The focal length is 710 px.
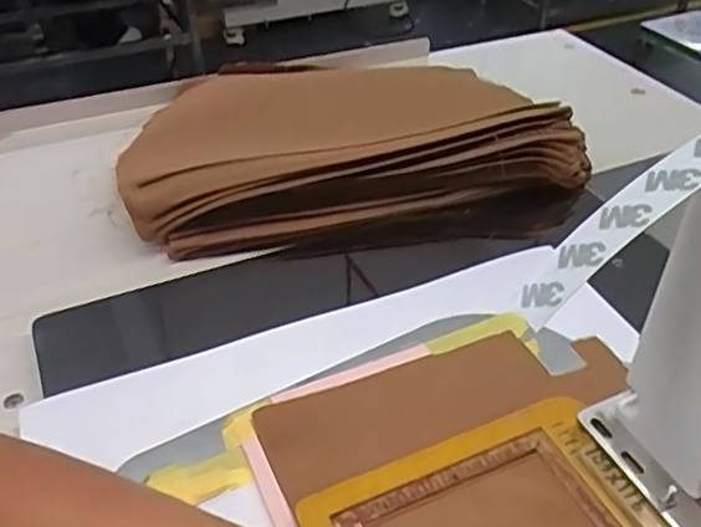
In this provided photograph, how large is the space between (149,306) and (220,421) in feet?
0.48

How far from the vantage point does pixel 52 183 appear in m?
0.68

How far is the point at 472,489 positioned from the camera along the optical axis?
0.39 m

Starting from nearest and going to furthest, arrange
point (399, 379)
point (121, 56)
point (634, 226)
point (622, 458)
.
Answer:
point (634, 226)
point (622, 458)
point (399, 379)
point (121, 56)

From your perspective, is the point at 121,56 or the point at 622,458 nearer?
the point at 622,458

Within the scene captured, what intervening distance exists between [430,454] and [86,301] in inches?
10.42

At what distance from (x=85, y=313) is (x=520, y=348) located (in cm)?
30.3

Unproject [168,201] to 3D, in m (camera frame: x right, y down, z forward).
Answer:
(-0.139, -0.047, 0.545)

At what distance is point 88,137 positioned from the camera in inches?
27.85

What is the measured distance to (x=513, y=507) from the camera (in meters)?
0.38

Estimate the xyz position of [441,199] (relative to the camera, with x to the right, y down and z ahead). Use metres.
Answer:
(0.076, -0.053, 0.588)

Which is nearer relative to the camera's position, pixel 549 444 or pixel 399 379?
pixel 549 444

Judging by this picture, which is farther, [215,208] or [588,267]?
[215,208]

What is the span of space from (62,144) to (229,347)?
1.142ft

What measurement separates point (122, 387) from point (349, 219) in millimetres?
224

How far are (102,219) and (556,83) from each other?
612mm

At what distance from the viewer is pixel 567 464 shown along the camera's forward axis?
39.7cm

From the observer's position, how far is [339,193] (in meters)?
0.57

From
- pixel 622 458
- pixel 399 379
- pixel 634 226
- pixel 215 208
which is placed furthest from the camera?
pixel 215 208

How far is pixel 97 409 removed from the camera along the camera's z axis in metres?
0.45

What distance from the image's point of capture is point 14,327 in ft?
1.65

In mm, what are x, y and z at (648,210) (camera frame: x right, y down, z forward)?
(81, -14, 194)

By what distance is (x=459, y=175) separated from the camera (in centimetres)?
58.3
